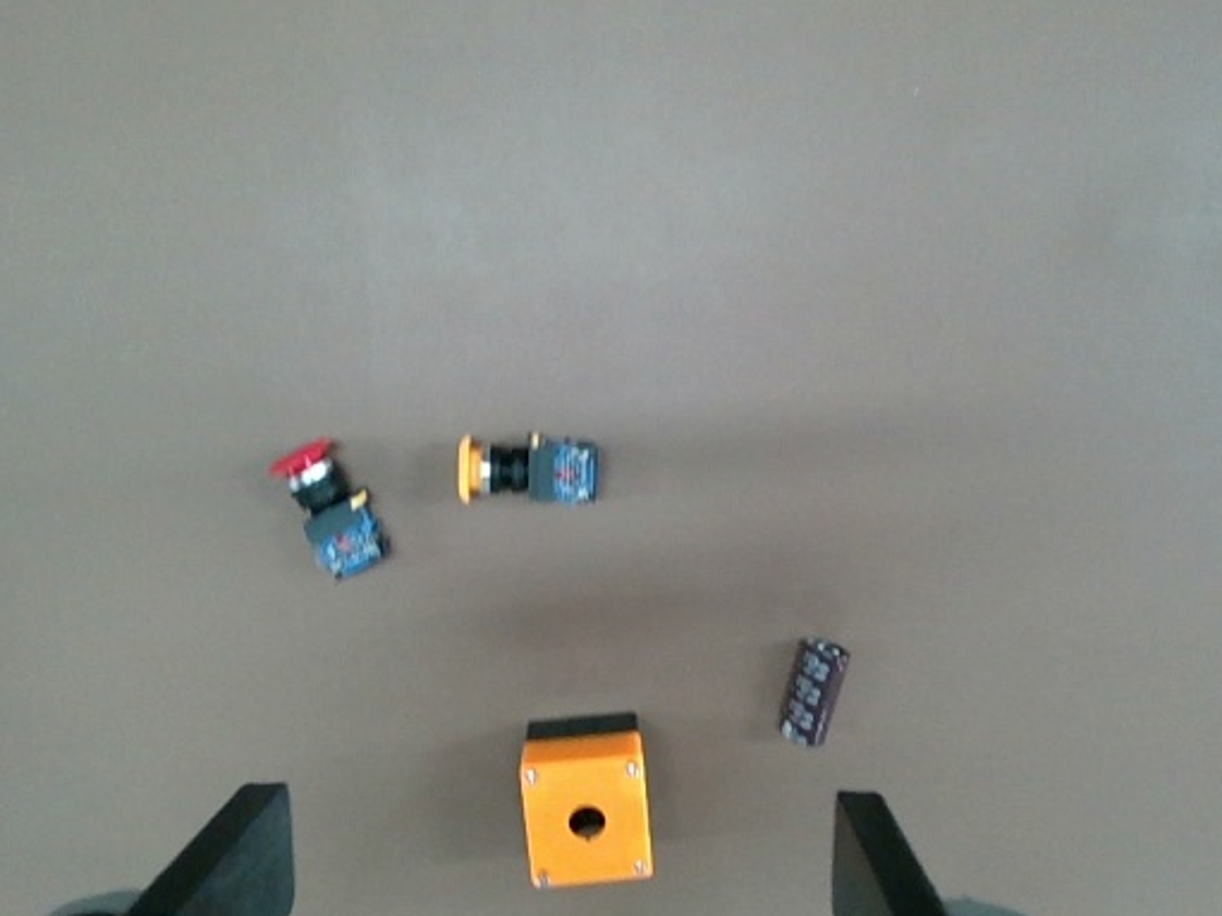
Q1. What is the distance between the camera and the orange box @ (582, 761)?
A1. 536 millimetres.

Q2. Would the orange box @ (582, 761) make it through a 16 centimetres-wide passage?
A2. Yes.

